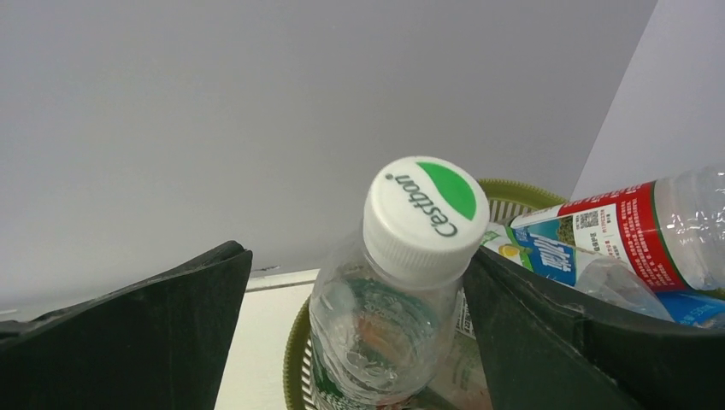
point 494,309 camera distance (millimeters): 113
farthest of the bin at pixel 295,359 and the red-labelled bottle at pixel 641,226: bin
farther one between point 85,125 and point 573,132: point 573,132
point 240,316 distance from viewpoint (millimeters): 590
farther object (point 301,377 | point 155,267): point 155,267
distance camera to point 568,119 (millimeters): 427
